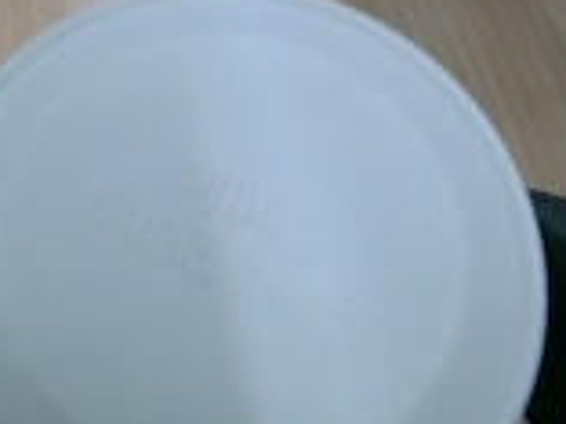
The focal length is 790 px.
How far is pixel (473, 244) located from the round lid at (223, 280) (m)? Reply in plain English.
Going straight from pixel (473, 244) to the round lid at (223, 280) covers 0.026 m.
How far into the scene is the round lid at (223, 280), counting from the camera (m)? Reply in plain English.
From the viewpoint of this photo, the round lid at (223, 280) is 0.080 m away.
Could you estimate how far pixel (455, 125) is from the camera (m)? Reply in plain English.
From the lens, pixel (455, 125) is about 0.089 m away.
What's the z-distance of pixel (38, 125) from the camera (m)? Reply in plain English.
Seen from the camera, pixel (38, 125) lies at a depth of 0.081 m.
depth from camera for pixel (230, 378)
Answer in m. Reply in plain English.
From the viewpoint of this photo, pixel (230, 378) is 0.077 m away.
